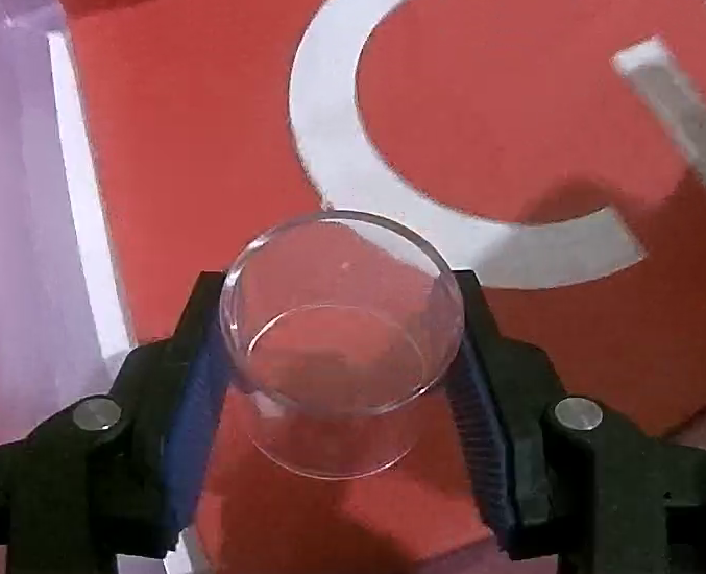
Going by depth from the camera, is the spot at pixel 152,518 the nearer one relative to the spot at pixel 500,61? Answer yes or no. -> Yes
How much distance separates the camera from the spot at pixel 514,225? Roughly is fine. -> Around 178 millimetres
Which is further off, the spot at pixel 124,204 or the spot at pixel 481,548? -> The spot at pixel 124,204
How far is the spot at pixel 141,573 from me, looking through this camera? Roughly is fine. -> Around 145 millimetres
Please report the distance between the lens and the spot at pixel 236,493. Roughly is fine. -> Around 152 millimetres
